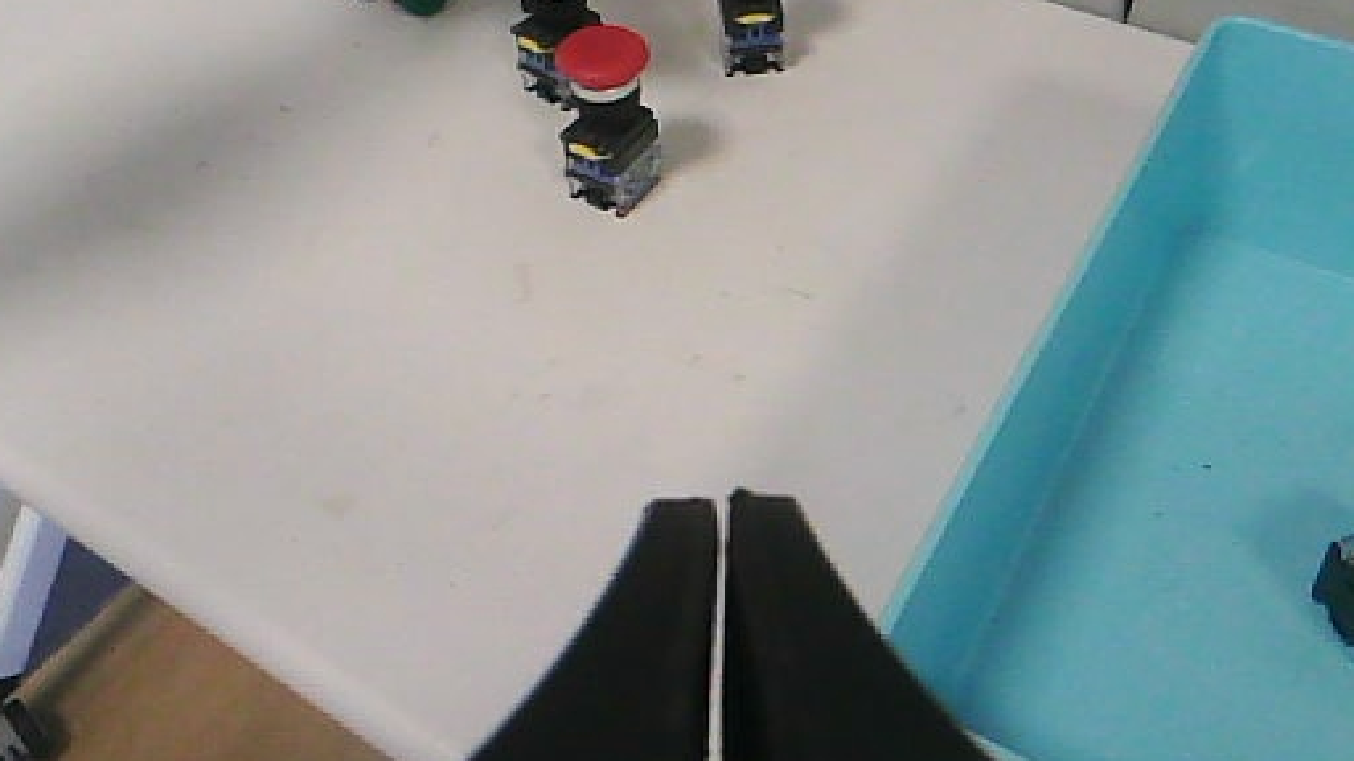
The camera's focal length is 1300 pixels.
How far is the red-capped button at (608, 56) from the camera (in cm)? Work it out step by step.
Real span ≈ 3.8 cm
Edges: (556, 56), (649, 56)
Span in pixels = 649 - 556 = 93 px
Distance from the camera = focal length × real span / span in pixels = 1300 × 3.8 / 93 = 53.1 cm
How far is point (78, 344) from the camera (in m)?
0.533
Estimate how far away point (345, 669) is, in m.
0.431
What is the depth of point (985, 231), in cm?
57.2
